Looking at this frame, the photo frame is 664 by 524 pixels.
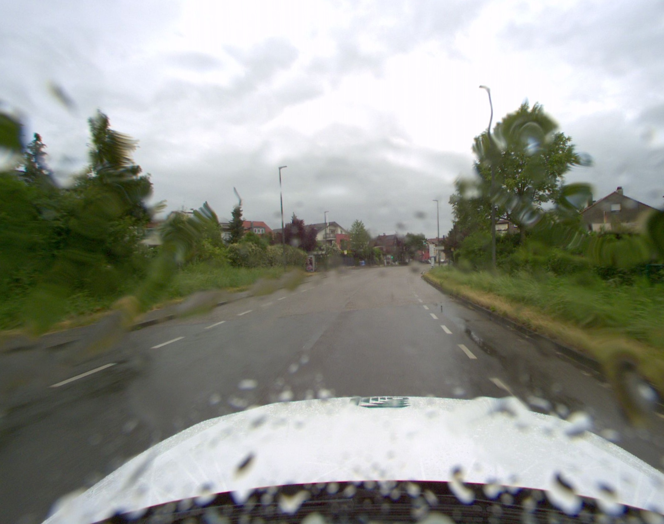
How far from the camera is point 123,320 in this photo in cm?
995

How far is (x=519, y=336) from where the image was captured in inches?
274

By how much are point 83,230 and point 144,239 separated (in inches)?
70.8

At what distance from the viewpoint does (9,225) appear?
38.2ft

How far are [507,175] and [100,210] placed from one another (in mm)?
23132

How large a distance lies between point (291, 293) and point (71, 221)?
8376 mm

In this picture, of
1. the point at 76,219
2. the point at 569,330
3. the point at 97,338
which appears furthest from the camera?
the point at 76,219

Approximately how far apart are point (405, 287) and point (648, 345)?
15593 mm

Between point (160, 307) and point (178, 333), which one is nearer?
point (178, 333)

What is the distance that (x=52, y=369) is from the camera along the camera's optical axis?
5884mm

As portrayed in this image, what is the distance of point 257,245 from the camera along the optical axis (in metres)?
31.7

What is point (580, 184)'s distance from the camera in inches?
953

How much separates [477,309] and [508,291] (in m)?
1.22

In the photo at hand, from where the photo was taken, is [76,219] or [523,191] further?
[523,191]

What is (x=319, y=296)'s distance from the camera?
15.9 meters

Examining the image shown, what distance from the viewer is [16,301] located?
32.6 ft

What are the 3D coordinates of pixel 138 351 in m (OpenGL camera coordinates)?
(-3.27, -1.52, -6.78)

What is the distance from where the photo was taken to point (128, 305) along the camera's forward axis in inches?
491

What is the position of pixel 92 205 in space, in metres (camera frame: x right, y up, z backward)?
(-8.09, 1.92, -13.61)

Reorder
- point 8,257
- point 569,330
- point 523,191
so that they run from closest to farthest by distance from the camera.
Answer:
point 569,330 < point 8,257 < point 523,191

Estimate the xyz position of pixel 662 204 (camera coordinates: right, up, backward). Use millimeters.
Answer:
(9015, 1535, -8930)

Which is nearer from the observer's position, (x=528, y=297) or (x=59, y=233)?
(x=528, y=297)

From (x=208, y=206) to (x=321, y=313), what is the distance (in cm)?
5698
